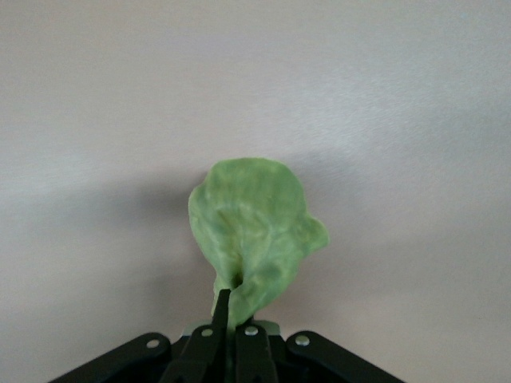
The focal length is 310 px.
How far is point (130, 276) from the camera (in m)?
0.20
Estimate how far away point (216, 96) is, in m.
0.19
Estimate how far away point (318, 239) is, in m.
0.17
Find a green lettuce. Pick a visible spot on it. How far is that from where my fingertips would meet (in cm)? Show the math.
Where the fingertips would meet: at (236, 305), depth ≈ 16.4 cm
Green lettuce: at (254, 229), depth ≈ 15.2 cm
Forward = object depth - fingertip depth = 15.2 - 16.4 = -1.2 cm
Right of the fingertips ≈ 0.9 cm
Down from the fingertips ≈ -4.2 cm
Distance = sqrt(forward^2 + right^2 + down^2) = sqrt((-1.2)^2 + 0.9^2 + (-4.2)^2) = 4.5 cm
